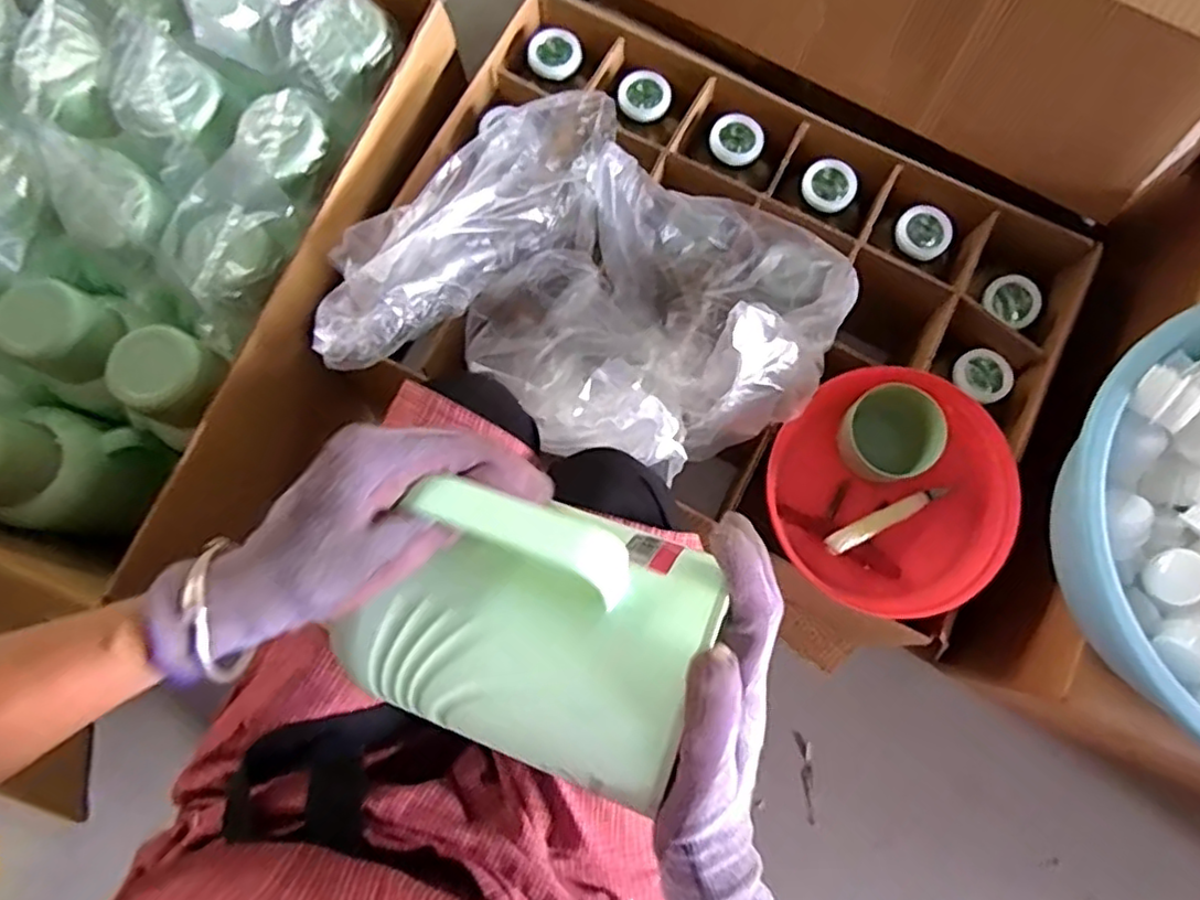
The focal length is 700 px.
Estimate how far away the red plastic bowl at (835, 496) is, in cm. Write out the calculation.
Endpoints: (764, 493), (1021, 493)
Physical size ≈ 25.0 cm
Apparent size = 1021 − 764 = 257 px
Depth = focal length × physical size ÷ apparent size = 700 × 25.0 ÷ 257 = 68.1 cm
